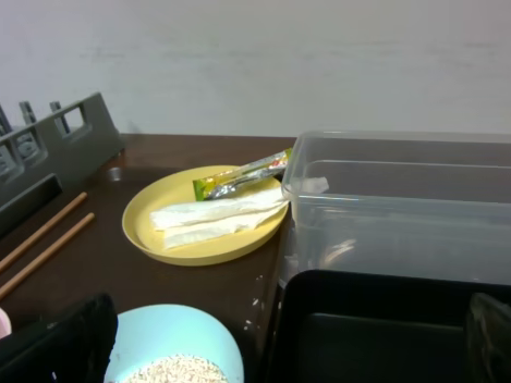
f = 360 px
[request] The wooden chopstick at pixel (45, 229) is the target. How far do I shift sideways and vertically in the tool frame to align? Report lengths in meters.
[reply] In the tool frame, pointing the fingers straight at the wooden chopstick at pixel (45, 229) calls for a shift of 0.274 meters to the left and 0.130 meters down.
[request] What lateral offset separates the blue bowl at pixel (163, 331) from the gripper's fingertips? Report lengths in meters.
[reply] For the blue bowl at pixel (163, 331): 0.084 meters to the left.
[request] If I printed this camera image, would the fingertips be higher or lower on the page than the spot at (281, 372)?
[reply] The fingertips are higher in the camera image.
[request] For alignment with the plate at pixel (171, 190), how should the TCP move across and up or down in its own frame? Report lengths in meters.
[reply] To line the gripper up with the plate at pixel (171, 190) in its own frame, it should move 0.148 meters to the left and 0.112 meters down.
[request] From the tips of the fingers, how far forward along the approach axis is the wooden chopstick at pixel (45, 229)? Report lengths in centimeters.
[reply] 27.1 centimeters or so.
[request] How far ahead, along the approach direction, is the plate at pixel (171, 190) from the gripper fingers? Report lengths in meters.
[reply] Roughly 0.339 meters.
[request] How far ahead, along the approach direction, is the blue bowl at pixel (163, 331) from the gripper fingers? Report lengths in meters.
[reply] Around 0.108 meters to go.
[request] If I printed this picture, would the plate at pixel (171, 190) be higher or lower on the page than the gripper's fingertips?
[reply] The plate at pixel (171, 190) is higher in the picture.
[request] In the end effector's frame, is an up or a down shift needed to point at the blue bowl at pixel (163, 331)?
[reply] To aim directly at the blue bowl at pixel (163, 331), the end effector must shift, in its own frame, down.
